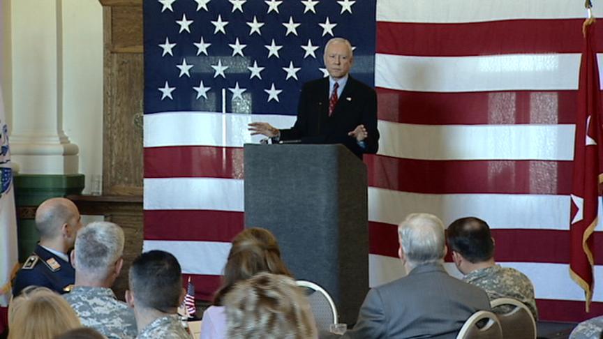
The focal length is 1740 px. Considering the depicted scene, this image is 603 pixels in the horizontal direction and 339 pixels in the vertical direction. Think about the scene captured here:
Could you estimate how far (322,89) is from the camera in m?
10.2

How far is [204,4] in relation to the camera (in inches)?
518

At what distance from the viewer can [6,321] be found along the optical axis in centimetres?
1214

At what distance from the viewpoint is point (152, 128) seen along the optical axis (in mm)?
13434

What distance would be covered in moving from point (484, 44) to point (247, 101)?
1.96 m

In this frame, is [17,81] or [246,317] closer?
[246,317]

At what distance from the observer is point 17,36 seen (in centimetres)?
1414

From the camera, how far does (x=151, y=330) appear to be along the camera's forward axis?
207 inches

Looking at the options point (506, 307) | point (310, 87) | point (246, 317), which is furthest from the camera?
point (310, 87)

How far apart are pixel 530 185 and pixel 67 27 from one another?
440 cm

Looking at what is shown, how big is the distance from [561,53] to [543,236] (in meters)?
1.27

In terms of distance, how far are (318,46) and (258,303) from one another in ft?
30.6

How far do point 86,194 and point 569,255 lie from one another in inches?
169

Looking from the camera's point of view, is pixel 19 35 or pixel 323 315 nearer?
pixel 323 315

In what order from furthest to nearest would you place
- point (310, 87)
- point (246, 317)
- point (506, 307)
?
point (310, 87) > point (506, 307) > point (246, 317)

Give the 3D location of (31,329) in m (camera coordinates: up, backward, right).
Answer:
(-0.41, -4.44, -0.69)

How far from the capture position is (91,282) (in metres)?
6.31

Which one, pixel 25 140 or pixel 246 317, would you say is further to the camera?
pixel 25 140

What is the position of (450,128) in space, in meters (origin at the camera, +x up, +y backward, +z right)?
(0.29, -12.34, 1.06)

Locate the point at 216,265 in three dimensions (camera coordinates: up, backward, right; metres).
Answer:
(-0.73, -13.30, -0.65)

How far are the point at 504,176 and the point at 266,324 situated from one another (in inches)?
344

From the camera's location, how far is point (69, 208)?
27.1 ft

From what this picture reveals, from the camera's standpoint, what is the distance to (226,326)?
12.2ft
